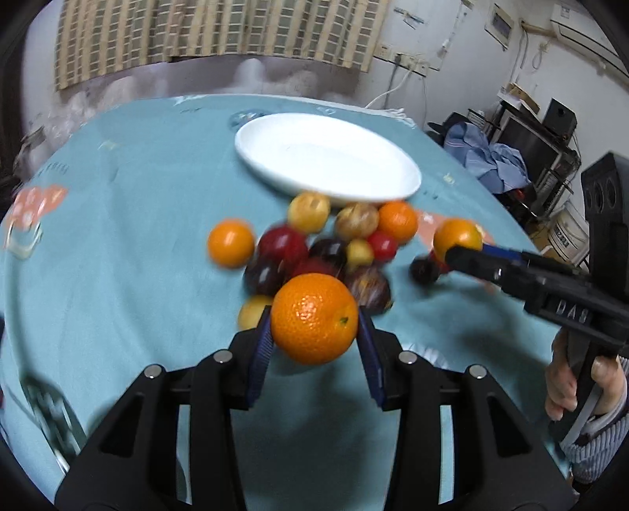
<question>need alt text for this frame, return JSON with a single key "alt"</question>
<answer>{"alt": "Black gripper jaws around an orange, with a pile of mixed fruit and an empty white plate on a covered table"}</answer>
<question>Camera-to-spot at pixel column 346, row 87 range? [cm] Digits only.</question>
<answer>96.0</answer>
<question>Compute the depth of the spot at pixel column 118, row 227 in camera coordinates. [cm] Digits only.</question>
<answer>17.2</answer>
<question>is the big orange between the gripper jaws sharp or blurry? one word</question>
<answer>Sharp</answer>
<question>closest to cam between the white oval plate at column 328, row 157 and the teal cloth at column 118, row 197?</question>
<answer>teal cloth</answer>
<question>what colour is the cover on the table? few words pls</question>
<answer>Light teal blue</answer>
